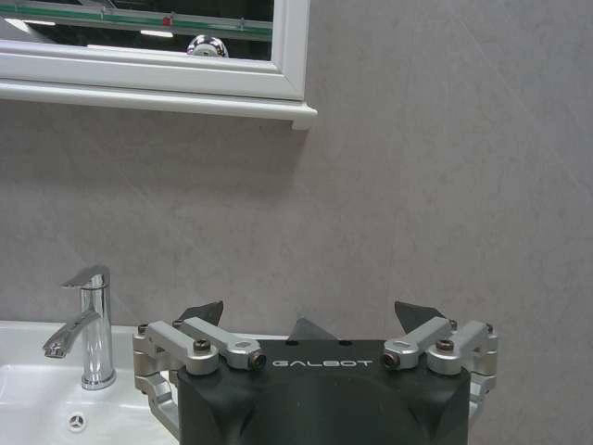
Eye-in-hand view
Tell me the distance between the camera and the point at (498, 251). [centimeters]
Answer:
65.2
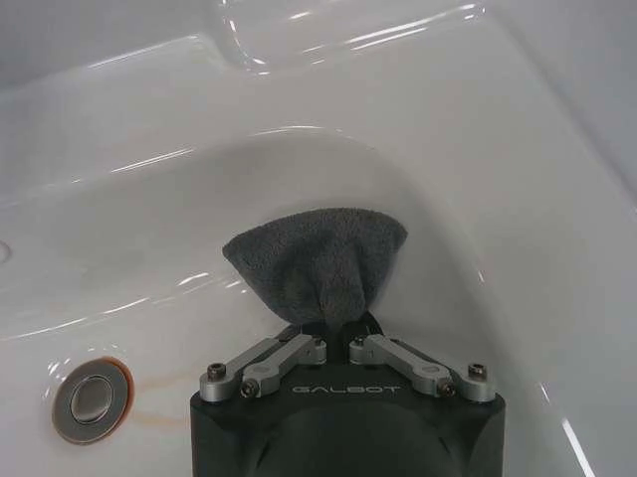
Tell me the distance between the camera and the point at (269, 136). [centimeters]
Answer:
22.5
